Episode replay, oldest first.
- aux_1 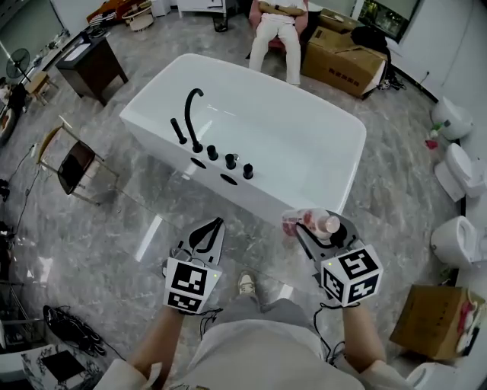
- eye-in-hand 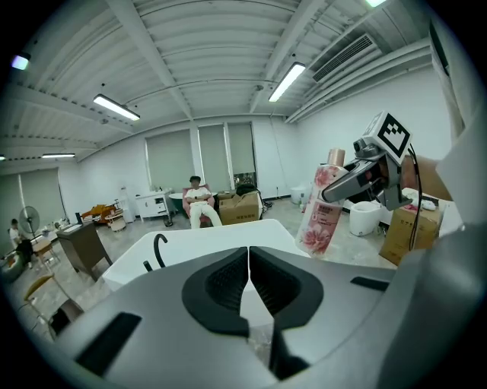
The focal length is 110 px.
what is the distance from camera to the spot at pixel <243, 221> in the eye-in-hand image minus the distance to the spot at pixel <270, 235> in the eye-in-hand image 3.8 feet
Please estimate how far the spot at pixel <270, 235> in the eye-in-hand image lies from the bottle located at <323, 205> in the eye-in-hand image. 2.9 feet
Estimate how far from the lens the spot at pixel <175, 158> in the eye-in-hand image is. 10.1 feet
